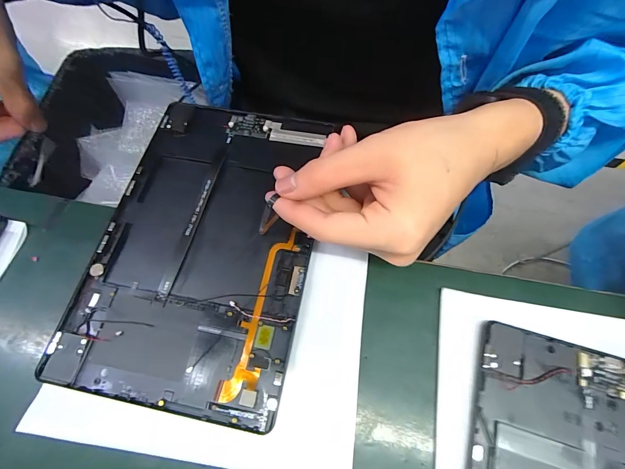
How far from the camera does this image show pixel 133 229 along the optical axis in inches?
9.66

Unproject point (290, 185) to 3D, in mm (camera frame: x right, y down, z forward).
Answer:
(-13, -29, 190)

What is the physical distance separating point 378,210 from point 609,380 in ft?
0.59

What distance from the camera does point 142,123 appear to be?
584mm

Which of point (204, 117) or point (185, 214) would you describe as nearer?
point (185, 214)

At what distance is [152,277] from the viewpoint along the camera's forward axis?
23.0cm

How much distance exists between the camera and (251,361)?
0.668 feet

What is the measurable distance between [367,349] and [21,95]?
317 millimetres

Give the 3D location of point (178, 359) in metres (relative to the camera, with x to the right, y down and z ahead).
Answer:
(-0.087, 0.081, 0.208)

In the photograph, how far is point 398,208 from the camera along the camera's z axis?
17.0 cm

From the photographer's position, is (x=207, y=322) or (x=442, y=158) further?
(x=207, y=322)

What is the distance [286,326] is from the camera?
8.36 inches

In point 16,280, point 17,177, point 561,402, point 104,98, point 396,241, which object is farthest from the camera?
point 104,98

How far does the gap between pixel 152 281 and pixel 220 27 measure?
20.7cm

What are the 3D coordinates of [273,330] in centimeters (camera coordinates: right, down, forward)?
(-2.6, 6.4, 21.1)

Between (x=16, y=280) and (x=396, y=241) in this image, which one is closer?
(x=396, y=241)

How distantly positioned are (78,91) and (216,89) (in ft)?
1.48

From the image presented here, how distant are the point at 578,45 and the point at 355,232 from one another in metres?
0.19

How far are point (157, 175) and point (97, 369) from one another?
0.488ft

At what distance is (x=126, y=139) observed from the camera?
582mm

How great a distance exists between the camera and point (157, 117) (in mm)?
589

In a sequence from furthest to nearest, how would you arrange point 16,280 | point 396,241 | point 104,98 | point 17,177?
point 104,98, point 17,177, point 16,280, point 396,241

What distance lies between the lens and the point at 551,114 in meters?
0.20
